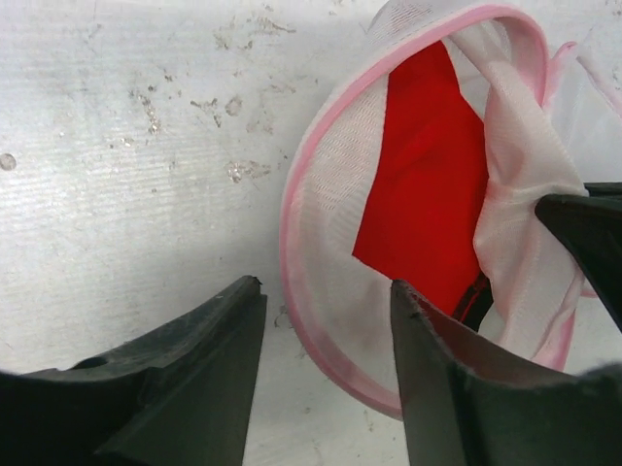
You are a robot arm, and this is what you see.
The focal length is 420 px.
Okay, the spot at pixel [287, 41] versus the spot at pixel [24, 135]: which one's closer to the camera?
(A) the spot at pixel [287, 41] (B) the spot at pixel [24, 135]
-> B
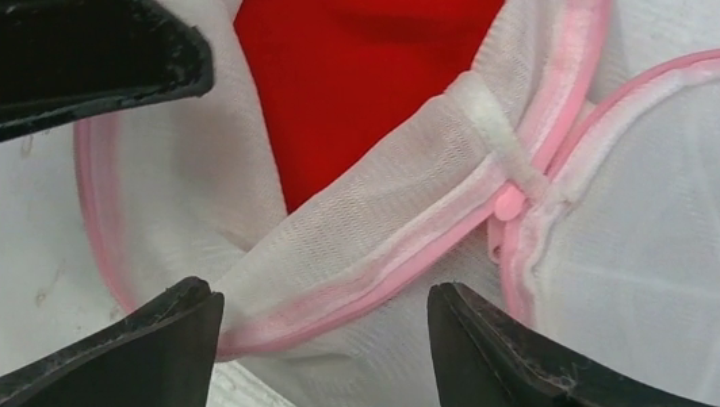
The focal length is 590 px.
Okay, the spot at pixel [214, 327] versus the spot at pixel [402, 18]: which one's closer to the camera?
(A) the spot at pixel [214, 327] (B) the spot at pixel [402, 18]
-> A
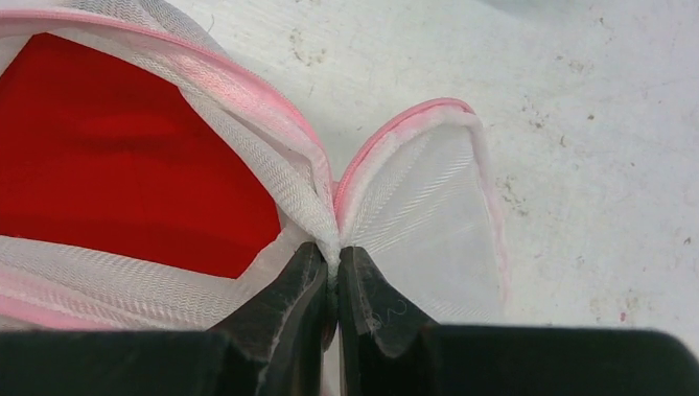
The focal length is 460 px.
Okay, the spot at pixel [5, 307] versus the spot at pixel [579, 106]: which one's closer to the camera?
(A) the spot at pixel [579, 106] (B) the spot at pixel [5, 307]
-> B
